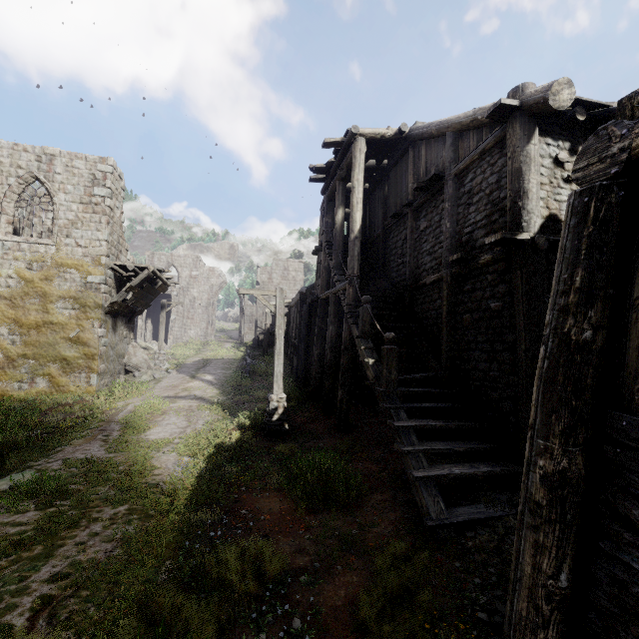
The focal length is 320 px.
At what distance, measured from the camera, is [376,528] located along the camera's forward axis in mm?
5445

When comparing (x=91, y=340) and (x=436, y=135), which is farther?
(x=91, y=340)

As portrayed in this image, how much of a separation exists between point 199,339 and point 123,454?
31994mm

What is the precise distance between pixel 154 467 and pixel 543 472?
7.48 metres

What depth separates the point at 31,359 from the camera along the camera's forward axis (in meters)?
14.1

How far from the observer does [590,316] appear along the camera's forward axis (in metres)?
2.79

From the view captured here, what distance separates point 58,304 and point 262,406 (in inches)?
412

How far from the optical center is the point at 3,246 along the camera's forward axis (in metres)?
14.1

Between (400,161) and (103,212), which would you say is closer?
(400,161)

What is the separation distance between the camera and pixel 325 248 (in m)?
15.0

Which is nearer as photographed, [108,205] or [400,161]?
[400,161]

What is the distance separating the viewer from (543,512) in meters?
2.94

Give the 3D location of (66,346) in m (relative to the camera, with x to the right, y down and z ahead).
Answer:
(-11.47, 1.24, 14.48)

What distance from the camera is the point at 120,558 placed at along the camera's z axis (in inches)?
175

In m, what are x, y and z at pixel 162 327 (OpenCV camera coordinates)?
(-10.92, 0.59, 22.19)

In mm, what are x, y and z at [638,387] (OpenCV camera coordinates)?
(2560, 549, 2564)

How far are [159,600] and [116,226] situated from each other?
17437 mm

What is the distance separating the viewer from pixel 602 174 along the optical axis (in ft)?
9.54

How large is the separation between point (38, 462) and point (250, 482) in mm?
5070

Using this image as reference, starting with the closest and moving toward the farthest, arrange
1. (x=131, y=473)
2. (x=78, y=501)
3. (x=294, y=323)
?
(x=78, y=501), (x=131, y=473), (x=294, y=323)

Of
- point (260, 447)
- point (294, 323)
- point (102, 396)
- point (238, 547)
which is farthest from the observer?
point (294, 323)

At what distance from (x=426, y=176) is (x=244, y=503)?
10790mm

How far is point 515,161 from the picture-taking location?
6.68 metres
